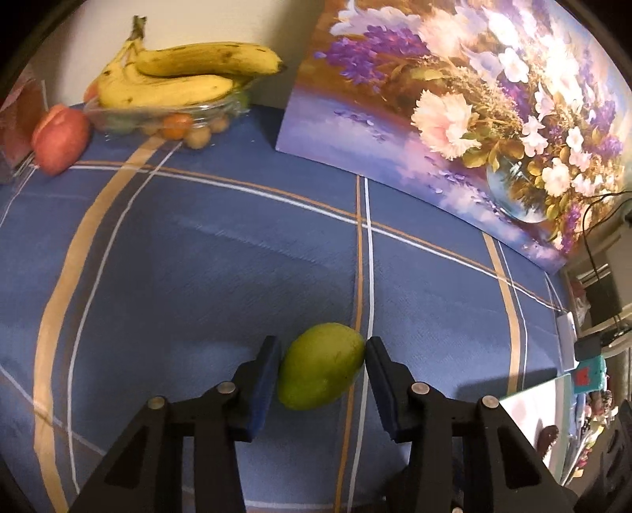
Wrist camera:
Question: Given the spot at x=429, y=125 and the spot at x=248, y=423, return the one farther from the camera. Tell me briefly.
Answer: Probably the spot at x=429, y=125.

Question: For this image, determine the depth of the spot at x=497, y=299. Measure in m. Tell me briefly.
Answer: The camera is 0.231 m from the spot at x=497, y=299.

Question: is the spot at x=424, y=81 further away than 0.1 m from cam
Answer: yes

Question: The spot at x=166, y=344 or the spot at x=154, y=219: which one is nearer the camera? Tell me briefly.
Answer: Looks like the spot at x=166, y=344.

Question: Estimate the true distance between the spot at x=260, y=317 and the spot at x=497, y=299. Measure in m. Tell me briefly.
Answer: Somewhere around 0.263 m.

